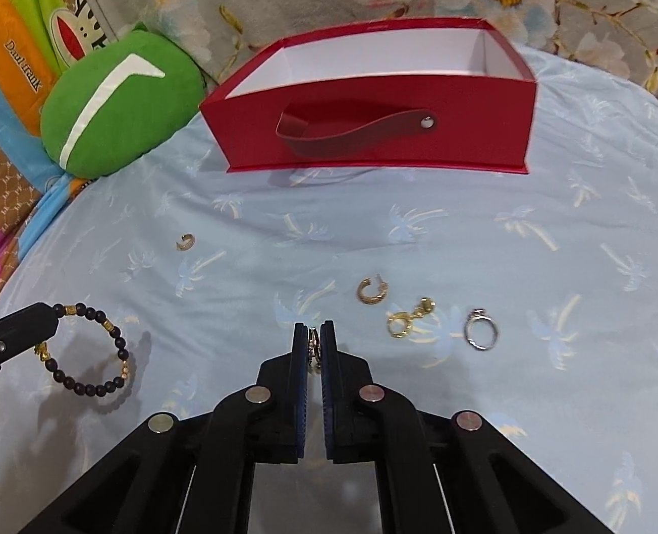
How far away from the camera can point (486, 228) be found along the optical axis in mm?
209

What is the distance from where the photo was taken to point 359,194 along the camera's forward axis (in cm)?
26.3

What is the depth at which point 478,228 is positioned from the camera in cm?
21.1

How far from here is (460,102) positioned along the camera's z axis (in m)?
0.210

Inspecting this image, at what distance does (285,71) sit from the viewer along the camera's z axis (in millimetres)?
434

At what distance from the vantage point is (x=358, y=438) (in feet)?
0.227

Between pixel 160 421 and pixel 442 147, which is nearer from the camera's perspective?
pixel 160 421

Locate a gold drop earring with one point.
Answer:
(406, 318)

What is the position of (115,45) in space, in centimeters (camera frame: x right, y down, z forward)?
(-43.9, -46.1, 41.0)

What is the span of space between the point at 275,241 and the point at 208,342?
93 millimetres

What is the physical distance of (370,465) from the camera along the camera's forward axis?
0.419ft

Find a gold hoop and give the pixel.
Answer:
(184, 241)

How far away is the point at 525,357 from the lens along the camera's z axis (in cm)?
14.3

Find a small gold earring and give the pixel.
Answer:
(314, 346)

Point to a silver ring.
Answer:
(481, 329)

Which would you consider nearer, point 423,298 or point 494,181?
point 423,298

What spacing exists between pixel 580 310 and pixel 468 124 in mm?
170

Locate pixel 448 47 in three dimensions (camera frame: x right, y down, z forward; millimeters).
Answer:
(180, -317, 349)

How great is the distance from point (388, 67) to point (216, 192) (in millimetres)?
325

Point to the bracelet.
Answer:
(91, 351)

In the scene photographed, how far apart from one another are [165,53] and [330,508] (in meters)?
0.709
